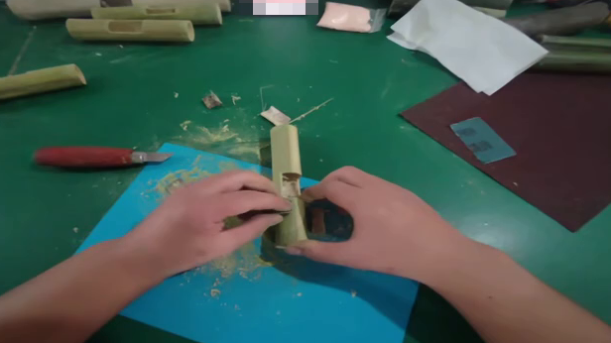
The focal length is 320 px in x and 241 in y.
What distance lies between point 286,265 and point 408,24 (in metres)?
0.422

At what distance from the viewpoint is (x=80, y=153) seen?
0.303 m

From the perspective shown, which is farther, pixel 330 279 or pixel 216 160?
pixel 216 160

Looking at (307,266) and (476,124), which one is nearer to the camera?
(307,266)

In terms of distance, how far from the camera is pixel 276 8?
523 mm

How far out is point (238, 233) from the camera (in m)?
0.230

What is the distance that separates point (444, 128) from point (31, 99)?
1.574 ft

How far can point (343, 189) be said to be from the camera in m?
0.248

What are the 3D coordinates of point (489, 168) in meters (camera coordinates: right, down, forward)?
(0.190, -0.002, 0.341)

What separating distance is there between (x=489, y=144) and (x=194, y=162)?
0.315 m

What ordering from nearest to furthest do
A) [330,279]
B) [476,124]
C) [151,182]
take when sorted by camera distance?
[330,279], [151,182], [476,124]

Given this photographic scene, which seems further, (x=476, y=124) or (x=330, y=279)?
(x=476, y=124)

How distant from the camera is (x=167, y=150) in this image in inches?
13.04

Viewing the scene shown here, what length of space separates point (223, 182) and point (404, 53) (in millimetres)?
342

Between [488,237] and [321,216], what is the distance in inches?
6.18

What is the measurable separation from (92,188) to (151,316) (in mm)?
174

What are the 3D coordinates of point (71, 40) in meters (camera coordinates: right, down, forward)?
(-0.311, -0.227, 0.427)

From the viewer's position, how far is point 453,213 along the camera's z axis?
0.307 m

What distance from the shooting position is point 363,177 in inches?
10.34

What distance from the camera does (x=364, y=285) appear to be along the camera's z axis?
0.854 ft

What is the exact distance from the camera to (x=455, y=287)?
20.7 centimetres

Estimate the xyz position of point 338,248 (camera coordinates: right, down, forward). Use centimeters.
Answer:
(2.4, 7.7, 22.9)

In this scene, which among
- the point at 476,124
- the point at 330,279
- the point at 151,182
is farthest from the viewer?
the point at 476,124
